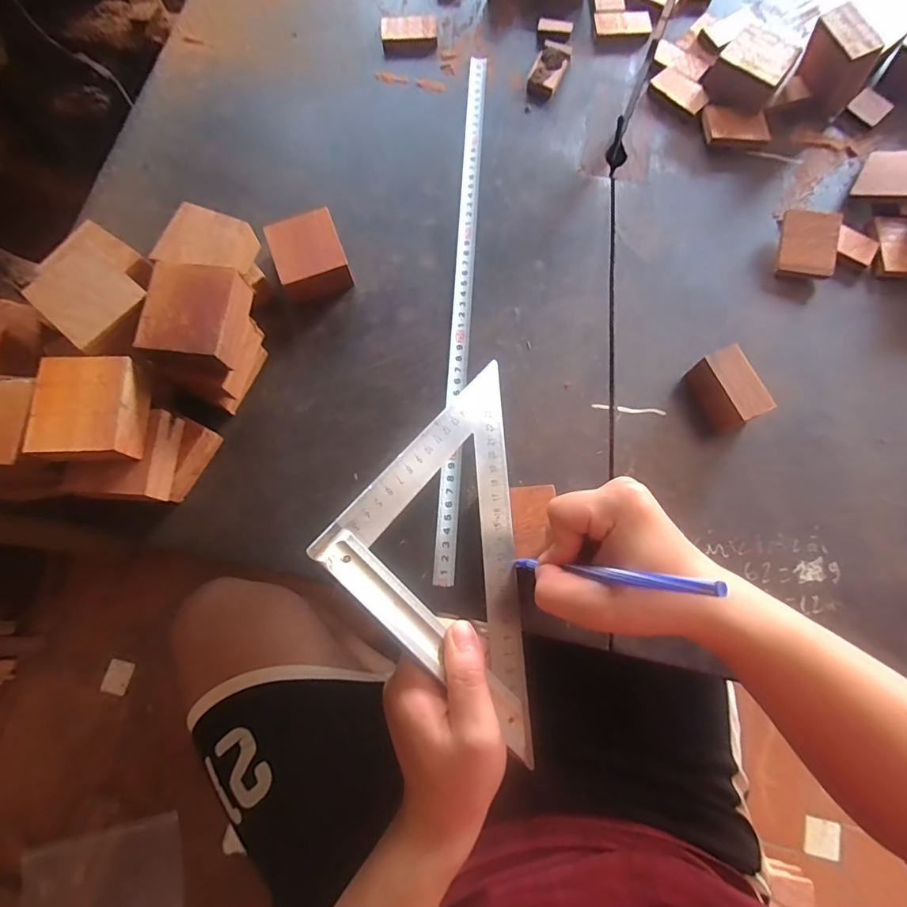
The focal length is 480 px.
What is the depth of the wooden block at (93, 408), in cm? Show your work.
Edges: (29, 408), (149, 408)
Actual span ≈ 7.6 cm
Span in the image = 149 − 29 = 120 px
Distance from the camera = focal length × actual span ÷ span in the image = 480 × 7.6 ÷ 120 = 30.4 cm
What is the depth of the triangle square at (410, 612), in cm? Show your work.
Edges: (492, 360), (528, 767)
Actual span ≈ 27.4 cm
Span in the image = √((528 − 492)² + (767 − 360)²) = 409 px
Distance from the camera = focal length × actual span ÷ span in the image = 480 × 27.4 ÷ 409 = 32.2 cm
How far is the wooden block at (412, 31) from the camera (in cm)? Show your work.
Edges: (380, 35), (437, 33)
Actual span ≈ 5.7 cm
Span in the image = √((437 − 380)² + (35 − 33)²) = 57 px
Distance from the camera = focal length × actual span ÷ span in the image = 480 × 5.7 ÷ 57 = 48.0 cm
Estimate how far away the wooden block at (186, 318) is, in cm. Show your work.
Edges: (145, 300), (248, 325)
Actual span ≈ 7.1 cm
Span in the image = √((248 − 145)² + (325 − 300)²) = 106 px
Distance from the camera = focal length × actual span ÷ span in the image = 480 × 7.1 ÷ 106 = 32.2 cm
